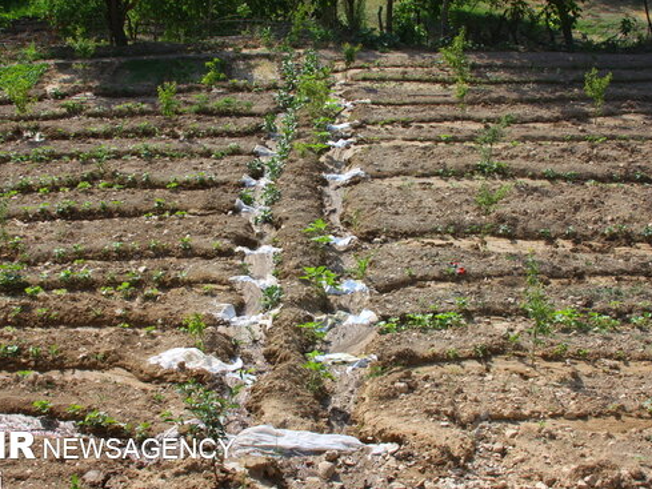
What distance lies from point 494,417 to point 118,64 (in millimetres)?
11421

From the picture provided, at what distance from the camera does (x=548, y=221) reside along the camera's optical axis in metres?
9.09

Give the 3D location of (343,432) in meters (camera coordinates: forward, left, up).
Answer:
(6.02, -0.13, -1.46)

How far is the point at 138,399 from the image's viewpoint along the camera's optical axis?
610 cm

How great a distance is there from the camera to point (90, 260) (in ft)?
27.2

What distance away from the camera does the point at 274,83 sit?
1387 centimetres

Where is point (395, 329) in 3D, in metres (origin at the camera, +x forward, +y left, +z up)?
(7.06, -0.63, -0.77)

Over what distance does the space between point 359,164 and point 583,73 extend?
632 centimetres

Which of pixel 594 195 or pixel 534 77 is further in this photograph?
pixel 534 77

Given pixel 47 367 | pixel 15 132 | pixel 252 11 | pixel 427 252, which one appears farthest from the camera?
pixel 252 11

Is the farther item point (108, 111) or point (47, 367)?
point (108, 111)

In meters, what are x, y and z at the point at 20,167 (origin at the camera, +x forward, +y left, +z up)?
(10.68, 4.25, 1.08)

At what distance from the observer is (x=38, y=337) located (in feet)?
22.6

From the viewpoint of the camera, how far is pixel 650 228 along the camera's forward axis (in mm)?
8926

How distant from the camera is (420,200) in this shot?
31.4 feet

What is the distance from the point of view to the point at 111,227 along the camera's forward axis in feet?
29.2

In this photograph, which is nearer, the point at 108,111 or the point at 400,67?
the point at 108,111

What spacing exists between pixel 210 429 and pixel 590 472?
2.62 meters

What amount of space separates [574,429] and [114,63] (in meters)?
11.9

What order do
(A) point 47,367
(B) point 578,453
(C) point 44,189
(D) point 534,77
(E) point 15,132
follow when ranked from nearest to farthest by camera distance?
(B) point 578,453 → (A) point 47,367 → (C) point 44,189 → (E) point 15,132 → (D) point 534,77

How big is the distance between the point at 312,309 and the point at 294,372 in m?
1.12

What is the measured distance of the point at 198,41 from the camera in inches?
656

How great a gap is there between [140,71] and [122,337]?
8.89 meters
